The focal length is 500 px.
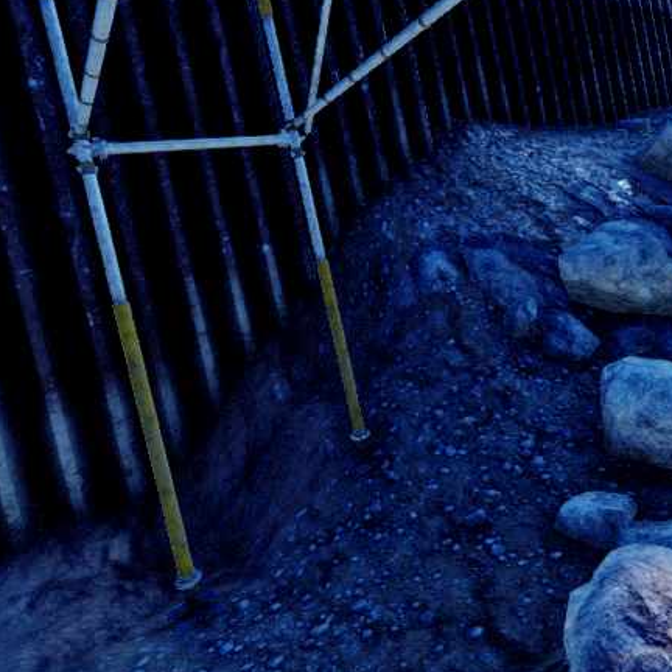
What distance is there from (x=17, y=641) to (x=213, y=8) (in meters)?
6.34

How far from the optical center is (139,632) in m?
3.79

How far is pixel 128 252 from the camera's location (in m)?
5.33

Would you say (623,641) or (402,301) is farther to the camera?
(402,301)

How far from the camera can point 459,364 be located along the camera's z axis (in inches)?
187

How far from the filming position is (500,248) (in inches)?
232

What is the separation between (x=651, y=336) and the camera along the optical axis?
4.45 meters

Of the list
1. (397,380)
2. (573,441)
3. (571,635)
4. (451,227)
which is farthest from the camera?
(451,227)

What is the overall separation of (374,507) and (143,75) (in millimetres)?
4992

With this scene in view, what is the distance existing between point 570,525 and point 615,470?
0.68 meters

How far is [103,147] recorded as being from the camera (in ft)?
10.4

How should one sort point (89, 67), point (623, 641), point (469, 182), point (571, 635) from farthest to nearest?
1. point (469, 182)
2. point (89, 67)
3. point (571, 635)
4. point (623, 641)

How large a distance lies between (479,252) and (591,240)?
137 centimetres

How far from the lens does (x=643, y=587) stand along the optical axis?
4.66 ft

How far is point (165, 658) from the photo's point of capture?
3.22 meters

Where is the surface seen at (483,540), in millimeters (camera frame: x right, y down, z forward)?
(915, 1235, 3168)

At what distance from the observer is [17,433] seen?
16.6 ft

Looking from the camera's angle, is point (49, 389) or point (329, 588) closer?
point (329, 588)

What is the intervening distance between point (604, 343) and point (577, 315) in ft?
1.59

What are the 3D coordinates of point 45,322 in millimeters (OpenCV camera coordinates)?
(-2797, -165, 5054)

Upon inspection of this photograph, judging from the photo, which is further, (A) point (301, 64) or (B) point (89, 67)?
(A) point (301, 64)

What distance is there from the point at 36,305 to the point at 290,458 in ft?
9.31

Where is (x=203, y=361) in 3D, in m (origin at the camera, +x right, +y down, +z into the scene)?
(-1.47, 0.25, 5.76)
